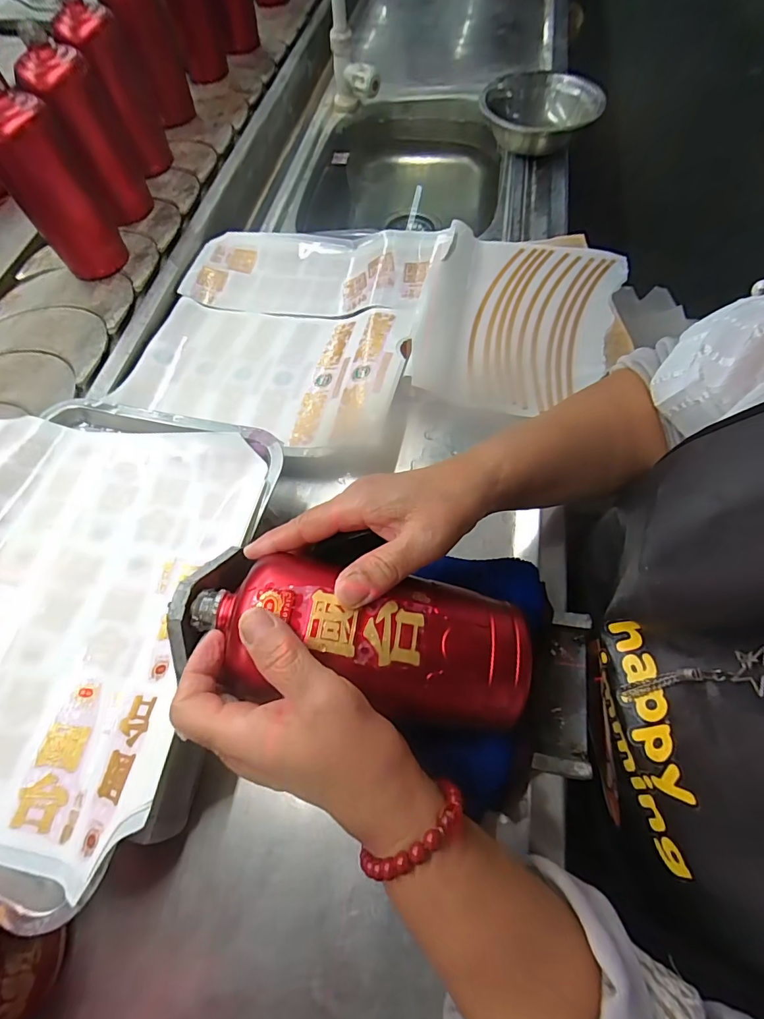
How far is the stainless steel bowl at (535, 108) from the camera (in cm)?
64.7
